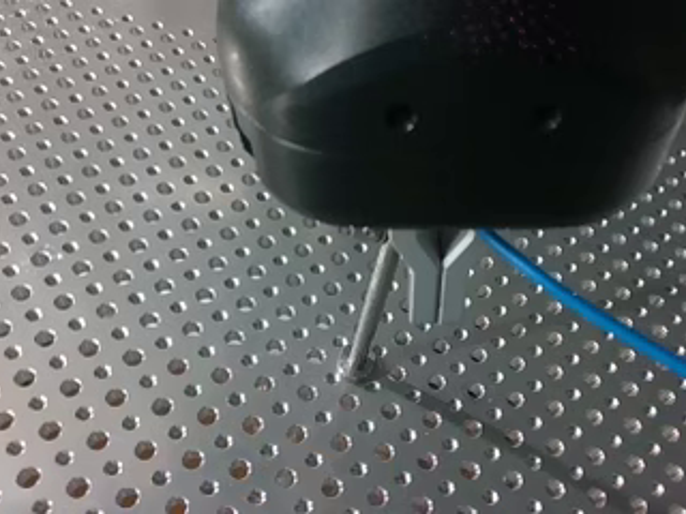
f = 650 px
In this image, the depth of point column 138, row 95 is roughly 0.402 metres.
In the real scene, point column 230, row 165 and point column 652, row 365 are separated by 0.256 metres, point to point.
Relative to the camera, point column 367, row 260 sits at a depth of 0.352 metres.
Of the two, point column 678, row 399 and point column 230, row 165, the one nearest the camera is point column 678, row 399.
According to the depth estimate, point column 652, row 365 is 0.334 metres from the camera.
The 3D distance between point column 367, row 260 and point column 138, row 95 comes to 0.174 metres.
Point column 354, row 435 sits 0.295 metres from the camera.
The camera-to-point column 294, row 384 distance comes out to 0.306 metres.
